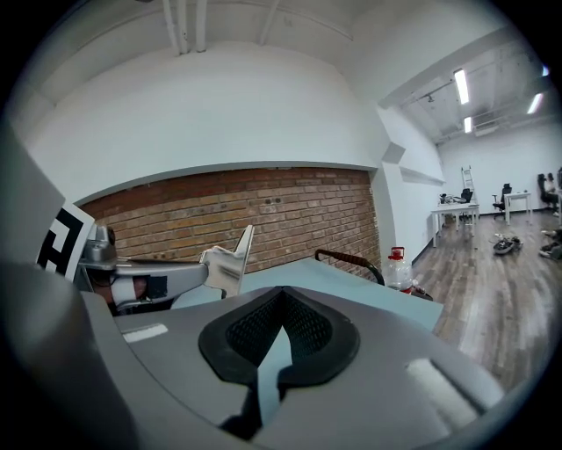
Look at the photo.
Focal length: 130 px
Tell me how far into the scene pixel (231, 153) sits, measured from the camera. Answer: About 663 mm.
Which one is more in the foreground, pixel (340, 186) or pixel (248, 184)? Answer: Pixel (248, 184).
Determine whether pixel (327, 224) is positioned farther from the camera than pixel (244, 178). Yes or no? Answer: Yes.
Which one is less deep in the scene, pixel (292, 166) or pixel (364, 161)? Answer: Pixel (292, 166).
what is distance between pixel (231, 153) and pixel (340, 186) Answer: About 886 mm.
